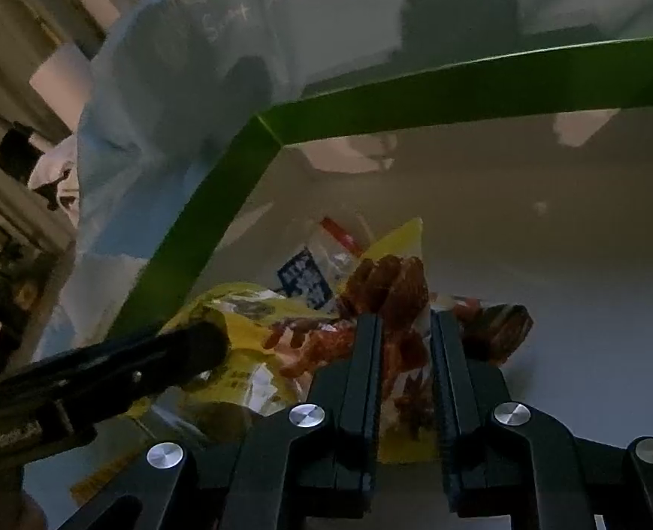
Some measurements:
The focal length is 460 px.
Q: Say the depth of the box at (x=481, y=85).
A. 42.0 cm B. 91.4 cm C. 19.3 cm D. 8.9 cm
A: C. 19.3 cm
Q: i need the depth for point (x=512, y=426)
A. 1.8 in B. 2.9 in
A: B. 2.9 in
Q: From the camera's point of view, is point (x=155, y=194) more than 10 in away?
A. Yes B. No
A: A. Yes
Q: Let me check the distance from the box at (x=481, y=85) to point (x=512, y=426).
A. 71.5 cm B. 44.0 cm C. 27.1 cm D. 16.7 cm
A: D. 16.7 cm
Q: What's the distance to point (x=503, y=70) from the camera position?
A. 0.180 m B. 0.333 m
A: A. 0.180 m
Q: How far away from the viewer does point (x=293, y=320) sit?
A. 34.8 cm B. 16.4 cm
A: B. 16.4 cm
